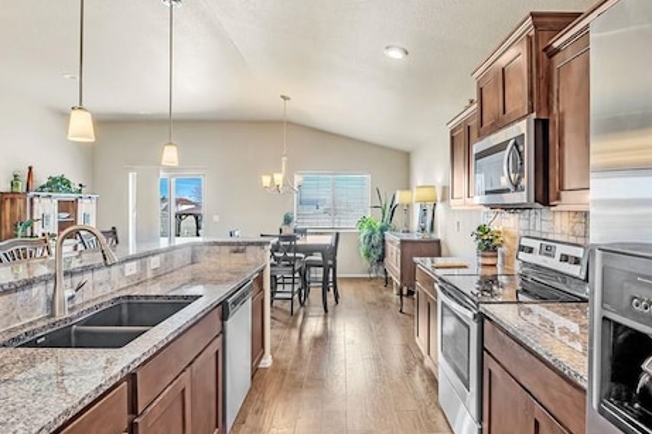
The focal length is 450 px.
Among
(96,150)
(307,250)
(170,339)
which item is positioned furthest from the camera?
(96,150)

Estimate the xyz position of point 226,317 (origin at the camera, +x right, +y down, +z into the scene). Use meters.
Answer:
(-0.53, 0.54, 2.49)

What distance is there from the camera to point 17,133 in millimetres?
6688

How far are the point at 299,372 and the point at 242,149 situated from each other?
5525 millimetres

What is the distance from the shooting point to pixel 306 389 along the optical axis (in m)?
3.32

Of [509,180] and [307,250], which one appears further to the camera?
[307,250]

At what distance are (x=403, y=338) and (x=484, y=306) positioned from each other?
261 centimetres

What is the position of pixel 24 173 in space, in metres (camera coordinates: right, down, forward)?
(-4.39, -0.65, 6.80)

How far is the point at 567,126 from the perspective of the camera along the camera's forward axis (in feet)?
6.20

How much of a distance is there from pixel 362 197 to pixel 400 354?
4689 millimetres

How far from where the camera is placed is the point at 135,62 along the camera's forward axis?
203 inches

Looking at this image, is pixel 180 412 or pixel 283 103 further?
pixel 283 103

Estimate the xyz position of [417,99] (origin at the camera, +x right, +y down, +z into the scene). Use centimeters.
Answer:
(98, -124, 469)

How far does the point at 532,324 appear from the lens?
168cm

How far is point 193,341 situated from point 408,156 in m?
6.87

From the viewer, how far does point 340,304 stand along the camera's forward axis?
6.13m

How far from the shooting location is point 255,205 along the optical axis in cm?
837

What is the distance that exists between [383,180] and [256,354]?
538 centimetres

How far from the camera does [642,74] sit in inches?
32.5

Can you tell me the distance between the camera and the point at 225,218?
839 cm

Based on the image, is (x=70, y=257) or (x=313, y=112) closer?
(x=70, y=257)

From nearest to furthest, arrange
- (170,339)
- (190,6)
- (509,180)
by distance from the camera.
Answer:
(170,339) < (509,180) < (190,6)

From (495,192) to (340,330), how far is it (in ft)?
9.32
